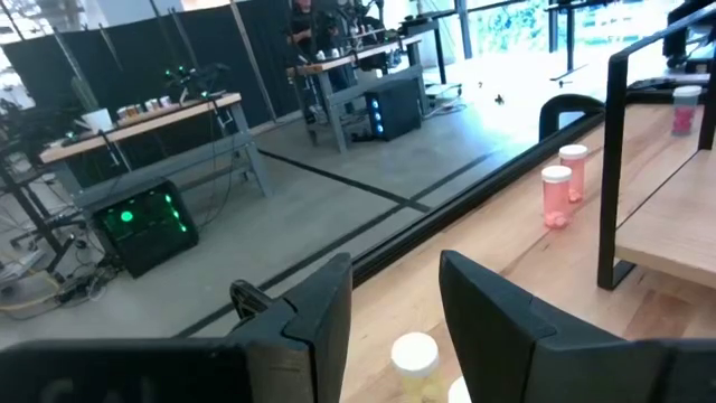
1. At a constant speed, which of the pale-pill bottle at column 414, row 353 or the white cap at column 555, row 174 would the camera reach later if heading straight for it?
The white cap
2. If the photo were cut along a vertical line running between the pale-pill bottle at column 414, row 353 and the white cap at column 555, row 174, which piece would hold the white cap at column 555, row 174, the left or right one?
Right
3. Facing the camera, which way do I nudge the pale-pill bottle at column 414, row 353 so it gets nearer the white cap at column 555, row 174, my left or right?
Left
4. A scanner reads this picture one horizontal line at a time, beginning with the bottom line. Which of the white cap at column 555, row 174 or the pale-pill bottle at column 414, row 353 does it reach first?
The pale-pill bottle
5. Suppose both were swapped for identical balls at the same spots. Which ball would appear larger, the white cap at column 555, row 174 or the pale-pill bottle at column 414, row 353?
The pale-pill bottle
